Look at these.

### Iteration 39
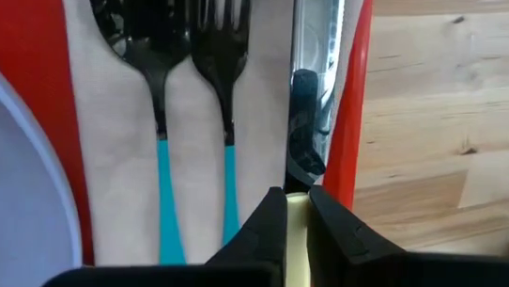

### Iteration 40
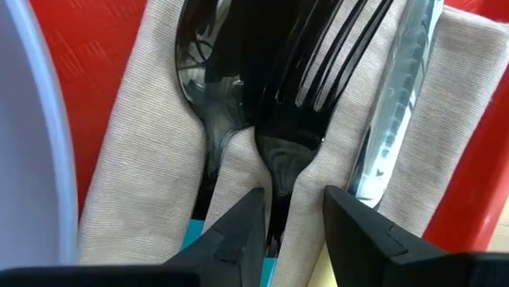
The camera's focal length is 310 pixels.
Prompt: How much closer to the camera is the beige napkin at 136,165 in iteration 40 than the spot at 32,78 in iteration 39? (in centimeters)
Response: 3.5 centimeters

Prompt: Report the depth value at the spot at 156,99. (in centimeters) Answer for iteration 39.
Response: ~14.4 centimeters

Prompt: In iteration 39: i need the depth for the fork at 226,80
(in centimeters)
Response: ~14.4 centimeters

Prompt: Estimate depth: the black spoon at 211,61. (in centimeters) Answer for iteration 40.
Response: ~9.3 centimeters

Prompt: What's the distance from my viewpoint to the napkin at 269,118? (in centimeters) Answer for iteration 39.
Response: ~15.6 centimeters

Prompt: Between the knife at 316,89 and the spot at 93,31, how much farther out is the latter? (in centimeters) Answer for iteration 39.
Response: ~3.5 centimeters

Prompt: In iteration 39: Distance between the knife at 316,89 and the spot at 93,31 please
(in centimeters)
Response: ~9.8 centimeters

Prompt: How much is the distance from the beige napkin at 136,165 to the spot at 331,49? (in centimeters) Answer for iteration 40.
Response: ~7.2 centimeters

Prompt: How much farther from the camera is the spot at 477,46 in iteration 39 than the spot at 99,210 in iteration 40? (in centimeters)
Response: 8.3 centimeters

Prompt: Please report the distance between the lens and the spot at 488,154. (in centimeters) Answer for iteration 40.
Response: ~10.6 centimeters

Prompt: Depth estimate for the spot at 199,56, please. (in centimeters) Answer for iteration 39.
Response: ~13.7 centimeters

